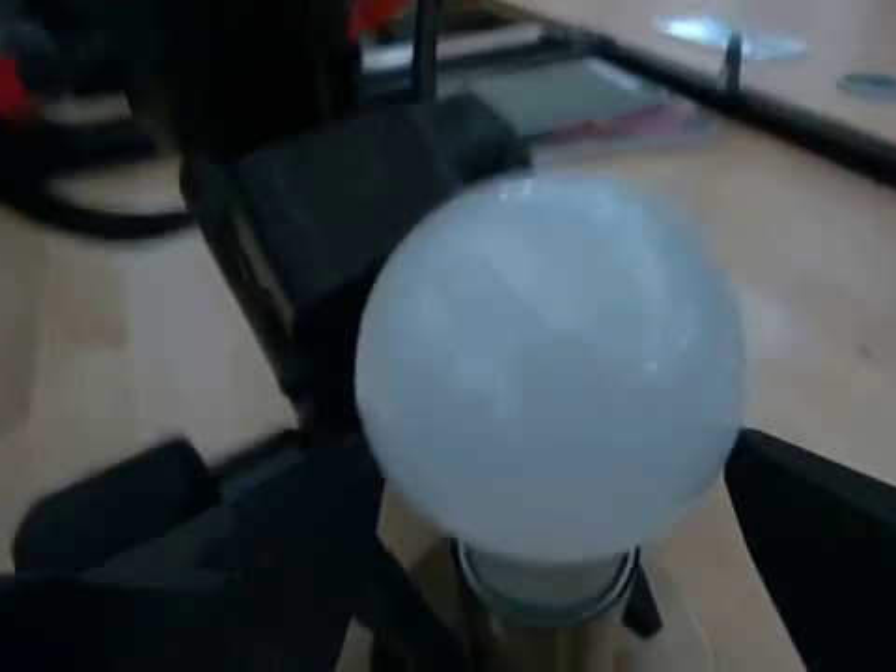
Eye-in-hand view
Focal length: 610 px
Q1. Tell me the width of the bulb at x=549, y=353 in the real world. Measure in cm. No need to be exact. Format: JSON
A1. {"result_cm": 6}

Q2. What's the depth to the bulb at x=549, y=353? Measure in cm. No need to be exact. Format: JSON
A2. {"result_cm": 8}

